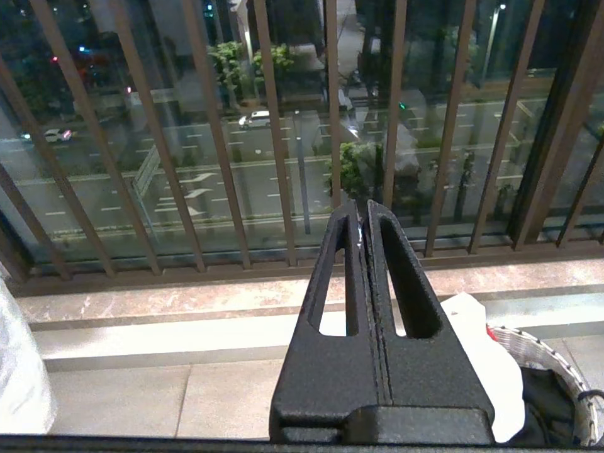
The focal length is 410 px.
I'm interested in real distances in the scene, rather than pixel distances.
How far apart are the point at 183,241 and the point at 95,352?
1.599ft

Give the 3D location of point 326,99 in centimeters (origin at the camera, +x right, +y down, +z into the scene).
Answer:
(5.3, -26.8, 86.0)

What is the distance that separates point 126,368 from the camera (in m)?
1.328

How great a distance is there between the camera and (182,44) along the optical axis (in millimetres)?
785

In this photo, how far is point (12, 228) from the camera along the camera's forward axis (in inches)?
45.05

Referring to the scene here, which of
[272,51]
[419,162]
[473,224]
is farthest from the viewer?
[473,224]

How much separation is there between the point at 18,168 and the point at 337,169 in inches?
29.56

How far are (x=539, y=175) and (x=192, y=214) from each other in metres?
0.879

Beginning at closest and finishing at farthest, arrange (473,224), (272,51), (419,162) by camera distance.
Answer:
(272,51) < (419,162) < (473,224)

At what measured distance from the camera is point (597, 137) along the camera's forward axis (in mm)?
937

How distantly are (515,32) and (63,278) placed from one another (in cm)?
129.1

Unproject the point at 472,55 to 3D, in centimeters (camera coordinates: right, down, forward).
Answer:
(34.2, -34.3, 80.2)

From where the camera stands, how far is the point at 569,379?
827 millimetres

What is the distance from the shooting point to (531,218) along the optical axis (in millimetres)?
1061

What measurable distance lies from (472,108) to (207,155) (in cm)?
60.5

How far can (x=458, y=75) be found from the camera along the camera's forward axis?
81.7cm

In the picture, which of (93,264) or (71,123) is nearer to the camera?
(71,123)

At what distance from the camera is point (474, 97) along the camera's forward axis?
863 mm

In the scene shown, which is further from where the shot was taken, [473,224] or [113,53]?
[473,224]

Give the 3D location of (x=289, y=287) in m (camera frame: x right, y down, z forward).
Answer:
(-0.034, 0.174, 1.163)

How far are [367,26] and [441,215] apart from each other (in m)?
0.547

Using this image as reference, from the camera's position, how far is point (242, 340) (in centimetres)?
126.5
